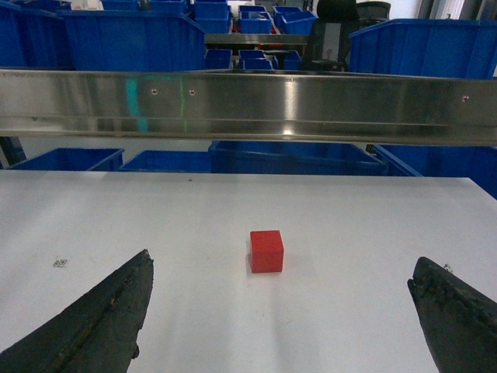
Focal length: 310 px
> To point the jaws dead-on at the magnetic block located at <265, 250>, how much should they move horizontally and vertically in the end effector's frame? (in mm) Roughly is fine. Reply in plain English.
Go 1 millimeter to the right and 160 millimeters down.
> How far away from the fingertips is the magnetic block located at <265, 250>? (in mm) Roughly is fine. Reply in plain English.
Distance is 251 millimeters.
